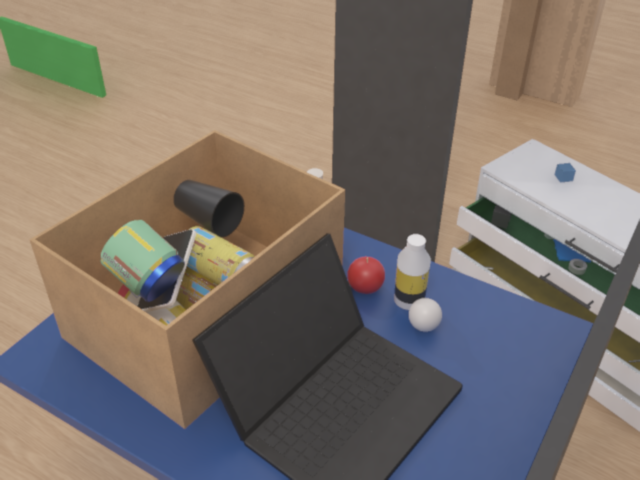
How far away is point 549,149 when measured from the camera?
239.6cm

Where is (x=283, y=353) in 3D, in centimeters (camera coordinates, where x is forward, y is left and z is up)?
(111.9, 5.6, -17.5)

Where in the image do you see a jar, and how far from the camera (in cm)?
(142,260), 103.7 cm

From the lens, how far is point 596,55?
3906 millimetres

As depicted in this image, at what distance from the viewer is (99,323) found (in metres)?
1.096

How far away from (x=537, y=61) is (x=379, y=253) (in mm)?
2392

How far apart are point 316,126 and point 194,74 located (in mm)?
800

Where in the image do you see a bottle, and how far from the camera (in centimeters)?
[412,272], 123.8 centimeters

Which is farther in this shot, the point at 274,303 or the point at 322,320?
the point at 322,320

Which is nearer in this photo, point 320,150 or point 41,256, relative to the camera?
point 41,256

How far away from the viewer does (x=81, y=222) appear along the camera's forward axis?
116.2cm

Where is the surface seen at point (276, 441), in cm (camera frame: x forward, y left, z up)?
(107.1, 6.4, -29.8)

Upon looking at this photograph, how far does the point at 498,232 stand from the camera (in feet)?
7.305

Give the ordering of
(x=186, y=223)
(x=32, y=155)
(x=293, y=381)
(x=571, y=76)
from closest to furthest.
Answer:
(x=293, y=381)
(x=186, y=223)
(x=32, y=155)
(x=571, y=76)

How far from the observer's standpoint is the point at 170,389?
1056mm

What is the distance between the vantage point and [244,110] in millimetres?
3438

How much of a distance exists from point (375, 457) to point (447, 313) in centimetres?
33.5

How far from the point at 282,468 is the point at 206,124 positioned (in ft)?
8.207

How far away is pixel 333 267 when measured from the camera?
1189 mm
